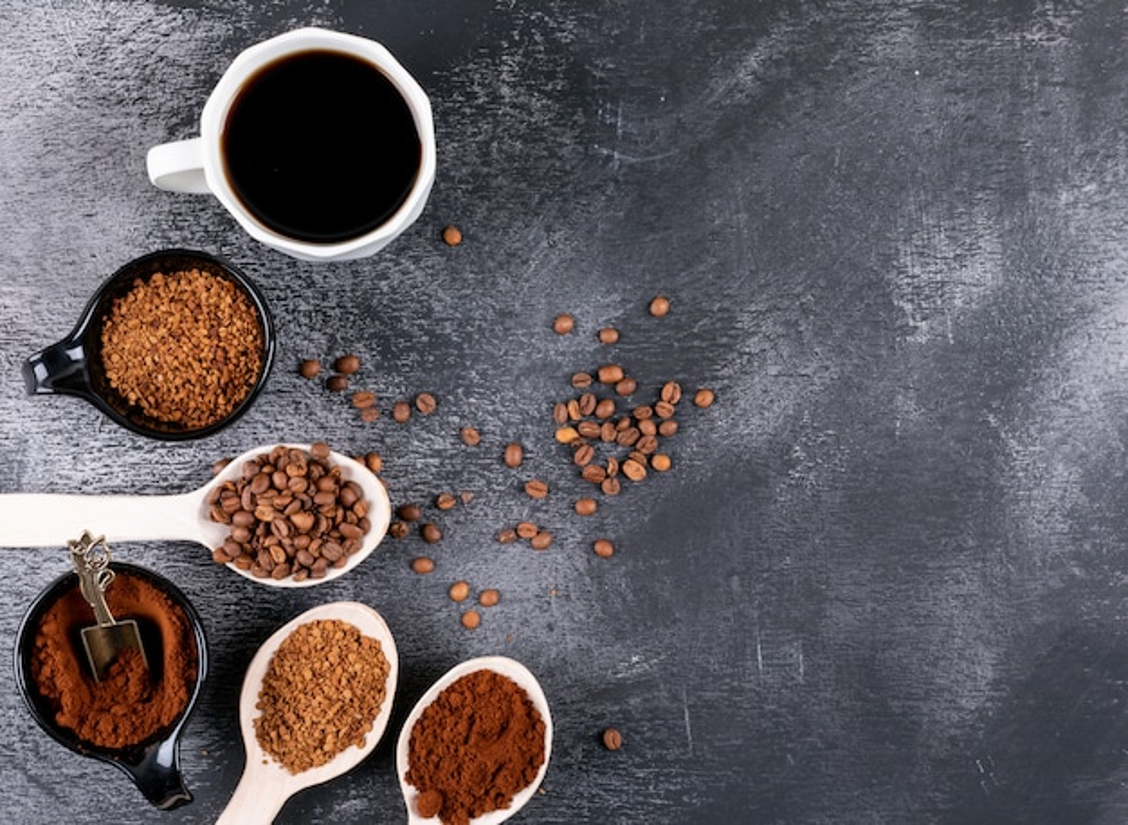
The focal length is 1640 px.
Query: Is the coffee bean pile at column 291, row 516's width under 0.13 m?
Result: yes
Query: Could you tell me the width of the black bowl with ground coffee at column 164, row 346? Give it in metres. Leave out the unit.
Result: 0.109
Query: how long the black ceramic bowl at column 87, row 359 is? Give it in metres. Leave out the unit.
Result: 0.107
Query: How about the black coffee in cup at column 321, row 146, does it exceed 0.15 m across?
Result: no
